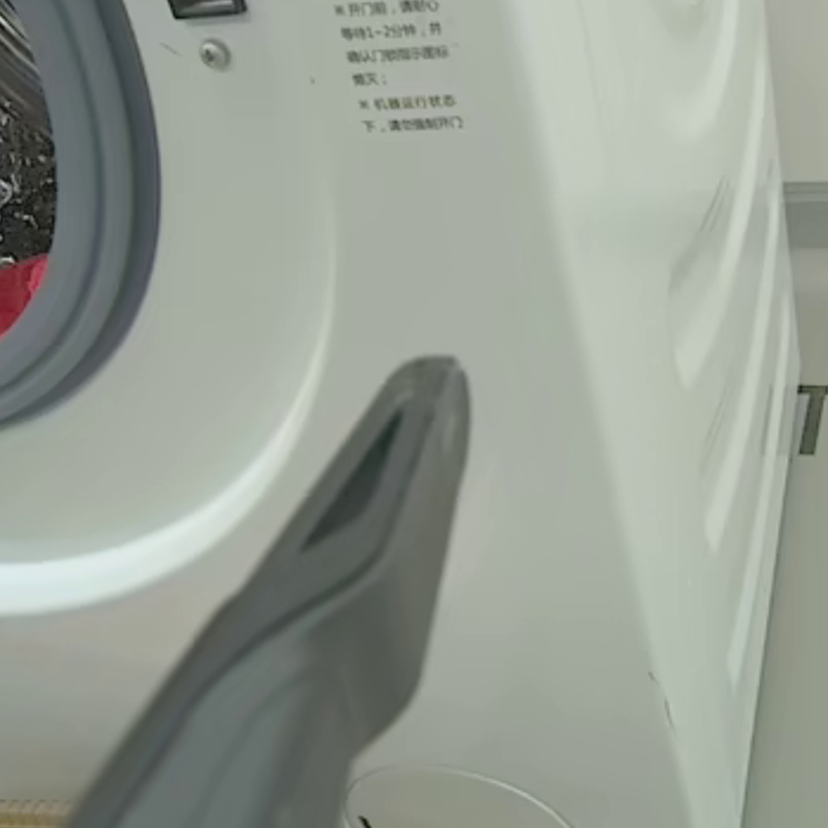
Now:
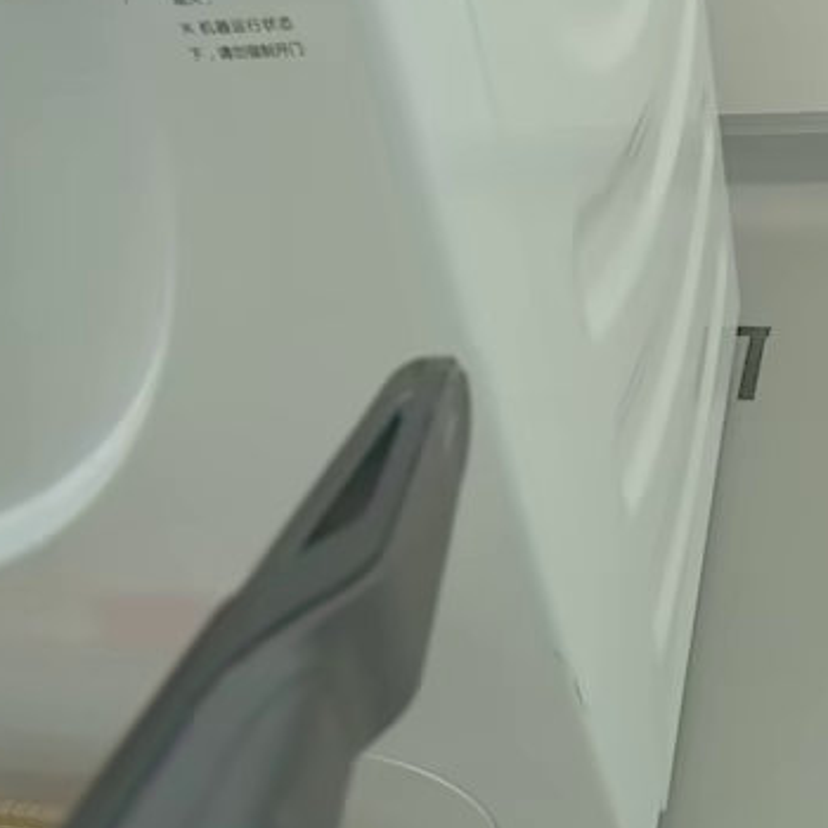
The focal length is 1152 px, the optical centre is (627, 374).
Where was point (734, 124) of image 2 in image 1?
[798, 191]
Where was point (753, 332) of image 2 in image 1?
[813, 390]
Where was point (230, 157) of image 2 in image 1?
[390, 216]
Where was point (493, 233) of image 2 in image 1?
[609, 284]
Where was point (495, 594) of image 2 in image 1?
[597, 617]
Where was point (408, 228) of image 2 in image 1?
[542, 279]
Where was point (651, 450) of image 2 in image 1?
[728, 494]
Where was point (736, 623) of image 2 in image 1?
[802, 666]
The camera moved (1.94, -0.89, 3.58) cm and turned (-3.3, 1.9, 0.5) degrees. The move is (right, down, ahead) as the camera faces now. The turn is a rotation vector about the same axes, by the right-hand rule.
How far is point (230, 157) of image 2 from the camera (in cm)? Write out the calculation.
Same point in image 1: (390, 216)
Lens distortion: small
Corrected for the turn = (390, 216) rotated by (3.3, -1.9, -0.5) degrees = (346, 149)
Disparity in x = 346 − 230 = 116 px
Pixels from centre = 346 − 627 = -281 px
Depth = (focal length × move right − pixels from centre × move ahead) / disparity = (1152 × 1.94 − (-281) × 3.58) / 116 = (2234.88 − (-1005.98)) / 116 = 3240.86 / 116 = 27.9 cm
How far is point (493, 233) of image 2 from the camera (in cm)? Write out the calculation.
Same point in image 1: (609, 284)
Lens distortion: small
Corrected for the turn = (609, 284) rotated by (3.3, -1.9, -0.5) degrees = (569, 217)
Disparity in x = 569 − 493 = 76 px
Pixels from centre = 569 − 627 = -58 px
Depth = (focal length × move right − pixels from centre × move ahead) / disparity = (1152 × 1.94 − (-58) × 3.58) / 76 = (2234.88 − (-207.64)) / 76 = 2442.52 / 76 = 32.1 cm
